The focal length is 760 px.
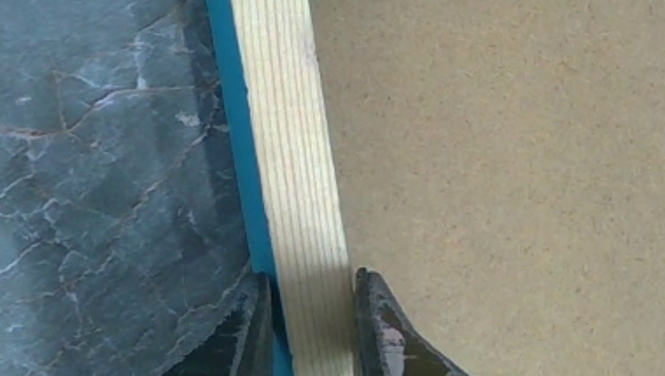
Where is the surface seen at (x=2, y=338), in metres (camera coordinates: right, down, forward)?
(-0.063, 0.029, 0.142)

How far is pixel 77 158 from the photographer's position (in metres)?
0.144

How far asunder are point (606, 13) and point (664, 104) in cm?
2.7

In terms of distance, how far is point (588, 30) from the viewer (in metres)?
0.171

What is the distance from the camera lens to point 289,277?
0.468 ft

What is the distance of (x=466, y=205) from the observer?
0.532 ft

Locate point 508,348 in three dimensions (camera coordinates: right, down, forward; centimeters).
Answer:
(3.9, 3.6, 16.7)

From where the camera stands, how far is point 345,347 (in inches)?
5.81

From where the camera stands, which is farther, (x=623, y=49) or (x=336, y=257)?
(x=623, y=49)

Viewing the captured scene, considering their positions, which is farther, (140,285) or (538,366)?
(538,366)

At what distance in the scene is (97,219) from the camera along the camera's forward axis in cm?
14.6

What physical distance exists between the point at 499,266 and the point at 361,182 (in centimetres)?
3.7

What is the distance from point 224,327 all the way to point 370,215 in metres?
0.052

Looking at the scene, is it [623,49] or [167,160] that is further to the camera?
[623,49]

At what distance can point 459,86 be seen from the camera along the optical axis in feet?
0.526

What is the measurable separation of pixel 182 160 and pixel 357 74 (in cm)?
3.9

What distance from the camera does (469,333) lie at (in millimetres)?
164

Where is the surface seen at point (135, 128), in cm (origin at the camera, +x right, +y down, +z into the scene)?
(-3.9, -1.2, 14.8)

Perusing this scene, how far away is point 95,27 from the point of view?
14.4 centimetres

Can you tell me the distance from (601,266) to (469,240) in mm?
35
